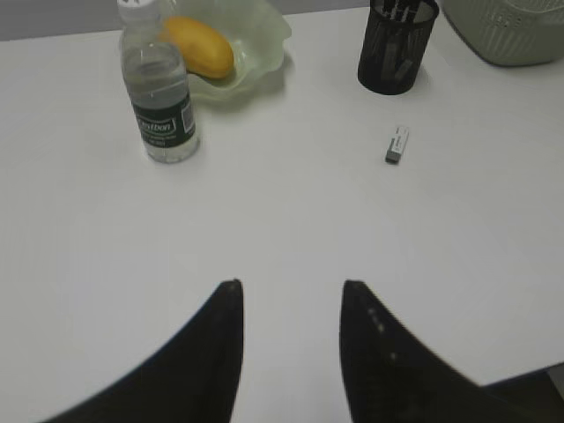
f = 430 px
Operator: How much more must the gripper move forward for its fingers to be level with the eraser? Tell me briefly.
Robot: It's 40.6 cm.
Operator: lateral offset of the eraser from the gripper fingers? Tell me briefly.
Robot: Roughly 12.7 cm right for the eraser.
